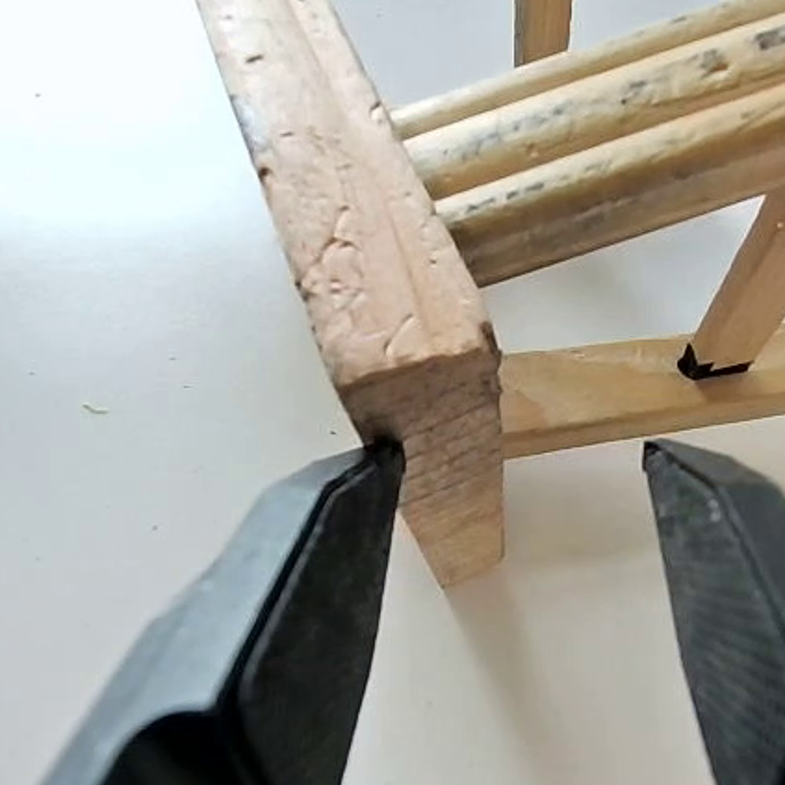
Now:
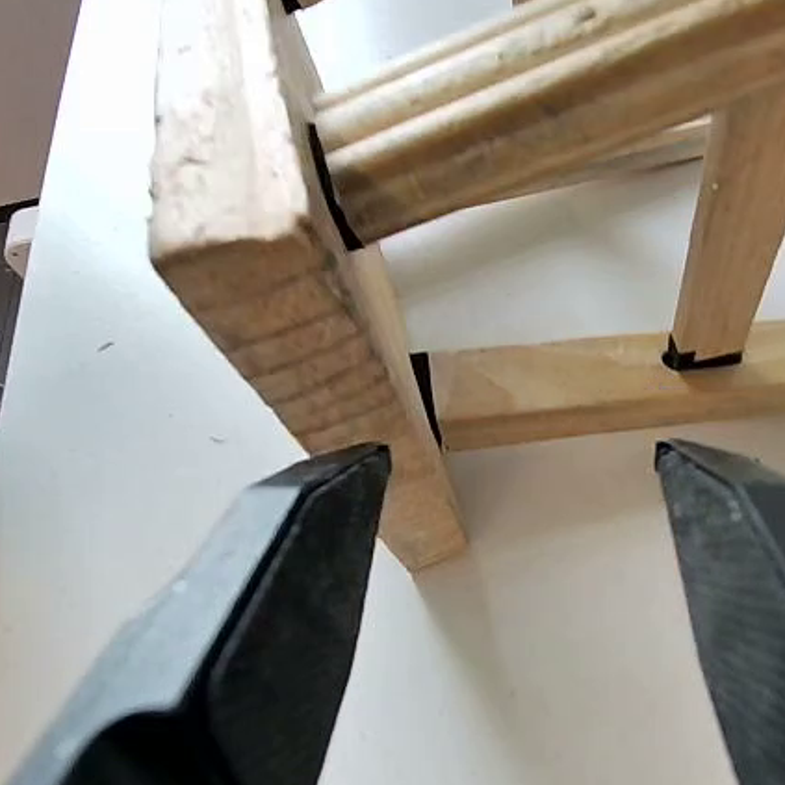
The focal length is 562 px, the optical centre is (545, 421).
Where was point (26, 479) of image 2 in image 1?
out of view
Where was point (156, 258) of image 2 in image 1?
moved
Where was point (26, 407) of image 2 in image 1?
out of view
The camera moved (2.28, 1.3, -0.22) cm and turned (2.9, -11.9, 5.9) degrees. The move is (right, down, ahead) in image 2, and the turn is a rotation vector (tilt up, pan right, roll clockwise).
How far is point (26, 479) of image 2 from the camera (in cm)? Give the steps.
Match in image 1: out of view, so can't triangulate
Estimated depth: about 21.4 cm
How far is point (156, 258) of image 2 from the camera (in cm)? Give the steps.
Match in image 1: it moved, so can't triangulate
Estimated depth: about 6.8 cm
